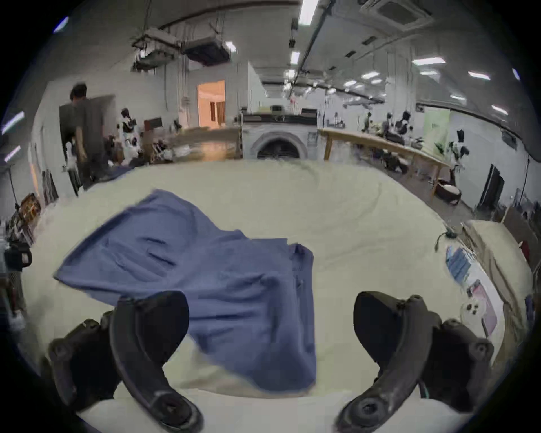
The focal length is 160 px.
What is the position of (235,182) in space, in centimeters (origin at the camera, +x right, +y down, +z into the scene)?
(-12.8, -12.6, 57.1)

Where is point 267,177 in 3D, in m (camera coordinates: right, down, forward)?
(-0.011, -0.151, 0.610)

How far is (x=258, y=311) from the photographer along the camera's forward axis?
0.620 feet

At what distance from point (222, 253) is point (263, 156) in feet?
3.691

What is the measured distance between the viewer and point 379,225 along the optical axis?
36.5 cm

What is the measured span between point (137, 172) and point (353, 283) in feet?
4.004

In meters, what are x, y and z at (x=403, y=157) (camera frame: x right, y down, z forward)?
(3.194, -1.413, 2.787)

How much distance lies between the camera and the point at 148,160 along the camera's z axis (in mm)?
2845

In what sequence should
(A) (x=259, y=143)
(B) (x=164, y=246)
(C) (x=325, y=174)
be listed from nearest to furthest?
(B) (x=164, y=246) → (C) (x=325, y=174) → (A) (x=259, y=143)

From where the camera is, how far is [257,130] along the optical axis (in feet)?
3.620

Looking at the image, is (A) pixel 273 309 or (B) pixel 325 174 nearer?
(A) pixel 273 309

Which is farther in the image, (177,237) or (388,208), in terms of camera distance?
(388,208)

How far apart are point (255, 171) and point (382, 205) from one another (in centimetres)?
52.1

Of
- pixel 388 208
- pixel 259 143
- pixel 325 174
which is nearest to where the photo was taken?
pixel 388 208

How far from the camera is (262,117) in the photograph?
1051 mm

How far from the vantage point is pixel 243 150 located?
1.205 meters

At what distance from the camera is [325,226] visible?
1.184ft

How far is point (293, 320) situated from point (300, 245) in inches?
5.37

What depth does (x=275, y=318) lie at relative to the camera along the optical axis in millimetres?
178

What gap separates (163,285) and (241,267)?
135mm

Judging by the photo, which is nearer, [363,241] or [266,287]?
[266,287]

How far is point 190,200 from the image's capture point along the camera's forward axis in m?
0.459

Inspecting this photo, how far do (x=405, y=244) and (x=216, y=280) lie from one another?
0.426 meters
